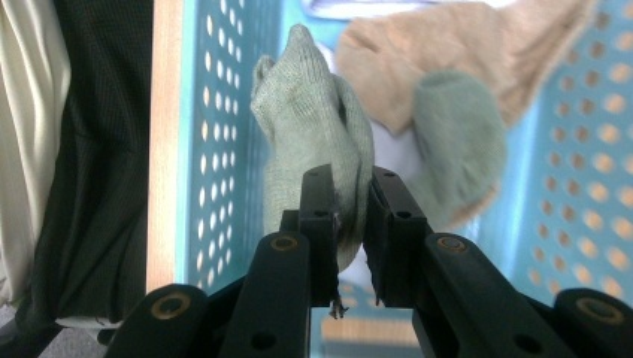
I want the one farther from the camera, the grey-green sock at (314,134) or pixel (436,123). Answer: pixel (436,123)
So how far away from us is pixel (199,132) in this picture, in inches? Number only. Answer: 5.4
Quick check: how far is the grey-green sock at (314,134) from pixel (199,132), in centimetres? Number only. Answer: 5.6
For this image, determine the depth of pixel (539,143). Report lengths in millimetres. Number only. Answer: 207
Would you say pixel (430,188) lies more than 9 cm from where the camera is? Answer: Yep.
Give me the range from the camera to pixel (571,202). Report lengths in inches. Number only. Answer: 7.2
